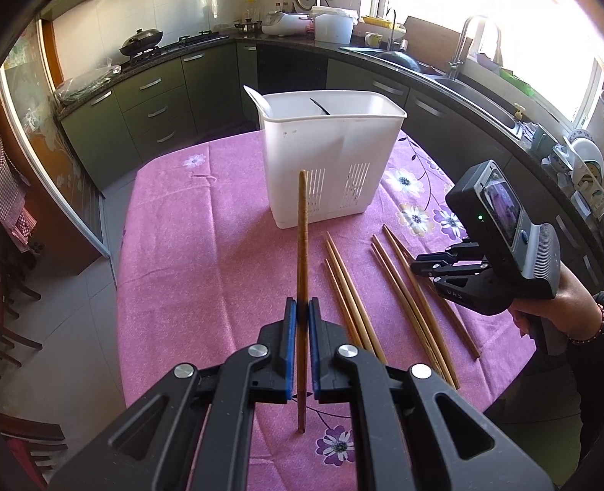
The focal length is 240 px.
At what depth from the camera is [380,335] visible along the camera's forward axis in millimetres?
234

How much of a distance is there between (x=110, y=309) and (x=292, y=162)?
126.1cm

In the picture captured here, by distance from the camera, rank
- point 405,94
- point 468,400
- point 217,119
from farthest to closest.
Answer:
point 217,119 > point 405,94 > point 468,400

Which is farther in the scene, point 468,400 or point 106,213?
point 106,213

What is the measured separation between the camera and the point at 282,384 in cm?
6.7

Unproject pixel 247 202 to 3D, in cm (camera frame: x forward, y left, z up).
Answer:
(32.8, 7.8, 6.2)

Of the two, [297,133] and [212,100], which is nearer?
[297,133]

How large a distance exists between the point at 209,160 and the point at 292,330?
0.381m

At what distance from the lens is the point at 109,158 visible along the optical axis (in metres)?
1.125

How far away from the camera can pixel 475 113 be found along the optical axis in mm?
472

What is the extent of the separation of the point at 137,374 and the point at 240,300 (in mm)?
158

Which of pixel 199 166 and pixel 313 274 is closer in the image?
pixel 313 274

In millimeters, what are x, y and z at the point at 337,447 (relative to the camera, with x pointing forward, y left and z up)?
(167, -36, -200)

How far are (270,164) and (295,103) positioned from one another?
0.240ft

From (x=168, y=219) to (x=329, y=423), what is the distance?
33.3 cm

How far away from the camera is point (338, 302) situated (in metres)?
0.254

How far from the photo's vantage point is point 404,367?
213mm

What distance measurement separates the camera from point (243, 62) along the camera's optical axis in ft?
3.991

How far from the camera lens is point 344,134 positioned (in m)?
0.197

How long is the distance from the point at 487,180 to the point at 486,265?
79 millimetres

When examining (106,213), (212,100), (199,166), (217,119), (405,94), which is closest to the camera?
(199,166)

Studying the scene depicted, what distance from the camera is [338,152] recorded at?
21.4 cm

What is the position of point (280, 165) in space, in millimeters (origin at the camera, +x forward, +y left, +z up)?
(210, 20, 74)
